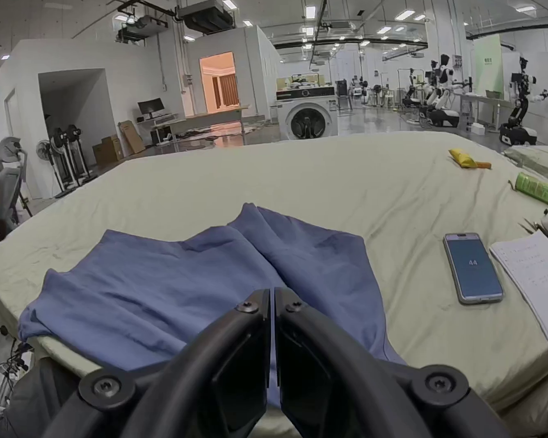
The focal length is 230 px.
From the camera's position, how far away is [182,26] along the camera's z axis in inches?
200.95

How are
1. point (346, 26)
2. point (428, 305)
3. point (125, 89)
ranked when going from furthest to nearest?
point (346, 26)
point (125, 89)
point (428, 305)

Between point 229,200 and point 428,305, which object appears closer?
point 428,305

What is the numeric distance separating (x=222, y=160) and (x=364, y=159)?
0.579m

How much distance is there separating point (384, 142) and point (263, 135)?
437.8cm

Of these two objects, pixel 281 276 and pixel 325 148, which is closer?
pixel 281 276

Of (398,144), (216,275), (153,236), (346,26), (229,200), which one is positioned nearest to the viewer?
(216,275)

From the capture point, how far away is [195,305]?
31.0 centimetres

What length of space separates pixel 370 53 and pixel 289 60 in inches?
118.34

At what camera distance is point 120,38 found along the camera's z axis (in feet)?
13.513

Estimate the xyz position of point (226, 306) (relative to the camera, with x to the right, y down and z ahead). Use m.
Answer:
(-0.064, 0.122, 0.305)

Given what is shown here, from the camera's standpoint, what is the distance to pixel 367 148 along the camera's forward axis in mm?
850

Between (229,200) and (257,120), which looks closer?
(229,200)

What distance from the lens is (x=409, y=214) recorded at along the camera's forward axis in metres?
0.427

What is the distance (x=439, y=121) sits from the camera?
3693 mm

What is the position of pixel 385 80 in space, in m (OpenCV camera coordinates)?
(4.020, -4.835, 6.677)

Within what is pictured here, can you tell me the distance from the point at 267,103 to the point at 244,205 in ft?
22.752

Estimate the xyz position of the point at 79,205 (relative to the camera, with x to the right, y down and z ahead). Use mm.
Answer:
(-752, -25, 700)

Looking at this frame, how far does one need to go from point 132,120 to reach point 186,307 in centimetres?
648.6

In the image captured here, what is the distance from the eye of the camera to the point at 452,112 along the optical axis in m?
3.513

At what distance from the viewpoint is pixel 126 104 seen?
4698 mm

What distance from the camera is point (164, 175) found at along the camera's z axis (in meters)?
0.879

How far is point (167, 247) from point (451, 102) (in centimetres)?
613.2
